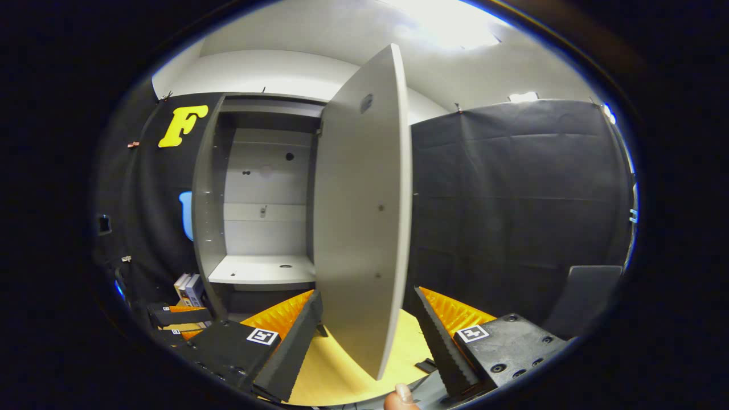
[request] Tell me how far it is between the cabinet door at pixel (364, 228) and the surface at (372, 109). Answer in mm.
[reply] 206 mm
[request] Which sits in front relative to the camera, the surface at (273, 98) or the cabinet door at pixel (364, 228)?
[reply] The cabinet door at pixel (364, 228)
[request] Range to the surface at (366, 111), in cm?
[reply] 25.9 cm
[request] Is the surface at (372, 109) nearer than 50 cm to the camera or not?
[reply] Yes
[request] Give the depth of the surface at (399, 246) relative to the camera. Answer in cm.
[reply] 18.6 cm
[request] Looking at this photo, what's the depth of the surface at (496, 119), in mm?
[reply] 724 mm
